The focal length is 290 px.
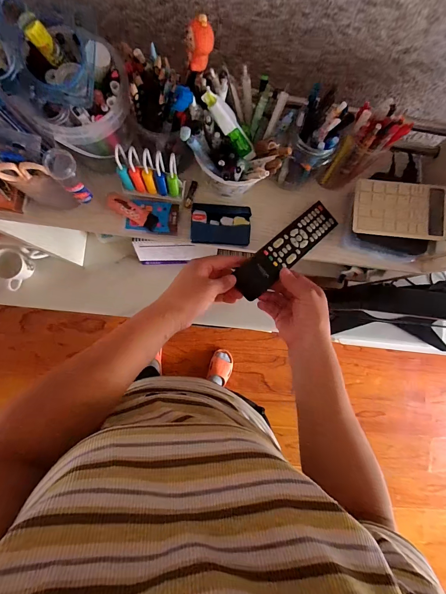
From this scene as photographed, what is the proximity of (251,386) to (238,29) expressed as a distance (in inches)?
51.51

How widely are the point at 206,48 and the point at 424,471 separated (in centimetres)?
197.7

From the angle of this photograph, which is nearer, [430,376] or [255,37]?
[255,37]

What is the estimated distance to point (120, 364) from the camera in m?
0.33

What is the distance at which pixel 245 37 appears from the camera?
0.38 m

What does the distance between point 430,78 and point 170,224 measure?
0.42 metres

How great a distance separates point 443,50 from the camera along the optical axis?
370 mm

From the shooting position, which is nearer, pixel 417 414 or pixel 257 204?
pixel 257 204

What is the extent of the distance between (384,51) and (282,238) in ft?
0.89

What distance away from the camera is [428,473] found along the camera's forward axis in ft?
4.92

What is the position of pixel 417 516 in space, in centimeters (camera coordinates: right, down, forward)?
(99.2, 112.2, 148.7)

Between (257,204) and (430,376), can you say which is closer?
(257,204)

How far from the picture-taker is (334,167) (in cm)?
44.3

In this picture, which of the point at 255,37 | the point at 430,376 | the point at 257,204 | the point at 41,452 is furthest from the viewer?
the point at 430,376

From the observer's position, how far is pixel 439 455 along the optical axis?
149.1 centimetres

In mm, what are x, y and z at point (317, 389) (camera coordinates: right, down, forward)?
(118, 116, 364)

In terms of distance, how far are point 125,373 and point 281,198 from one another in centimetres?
37.9

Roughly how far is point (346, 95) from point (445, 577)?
2.27m

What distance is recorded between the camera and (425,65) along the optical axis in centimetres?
39.3

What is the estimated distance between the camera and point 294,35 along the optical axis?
0.37m

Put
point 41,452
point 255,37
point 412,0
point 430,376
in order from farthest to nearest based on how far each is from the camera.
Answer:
point 430,376, point 255,37, point 412,0, point 41,452

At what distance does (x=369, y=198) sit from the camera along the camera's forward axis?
42.9cm

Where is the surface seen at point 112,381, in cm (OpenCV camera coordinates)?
(-12.4, 9.4, 32.5)
